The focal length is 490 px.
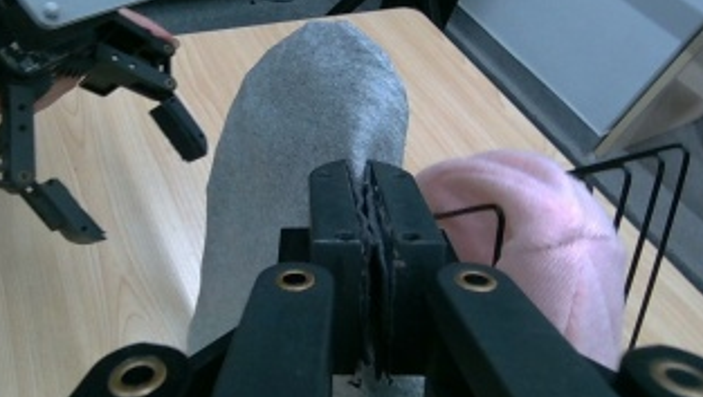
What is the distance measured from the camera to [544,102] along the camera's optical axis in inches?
63.36

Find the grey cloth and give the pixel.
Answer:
(302,126)

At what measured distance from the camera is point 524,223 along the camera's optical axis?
0.210 metres

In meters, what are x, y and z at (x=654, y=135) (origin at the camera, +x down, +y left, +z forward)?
(-0.210, -0.993, 1.663)

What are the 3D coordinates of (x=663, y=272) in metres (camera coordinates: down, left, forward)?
(0.069, -0.295, 0.488)

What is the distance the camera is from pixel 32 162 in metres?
0.209

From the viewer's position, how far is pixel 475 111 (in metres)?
0.573

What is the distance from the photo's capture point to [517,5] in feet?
5.202

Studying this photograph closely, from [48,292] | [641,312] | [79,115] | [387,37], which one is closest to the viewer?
[48,292]

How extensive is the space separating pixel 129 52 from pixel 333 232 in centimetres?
23.4

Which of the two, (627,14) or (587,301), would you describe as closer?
(587,301)

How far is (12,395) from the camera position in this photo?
0.290 m

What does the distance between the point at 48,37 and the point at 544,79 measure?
5.268ft

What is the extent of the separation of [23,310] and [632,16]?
4.904ft

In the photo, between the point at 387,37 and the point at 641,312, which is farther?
the point at 387,37

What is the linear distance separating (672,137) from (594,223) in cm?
177.5

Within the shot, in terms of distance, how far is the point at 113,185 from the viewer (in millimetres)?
397

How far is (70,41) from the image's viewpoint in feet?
0.734
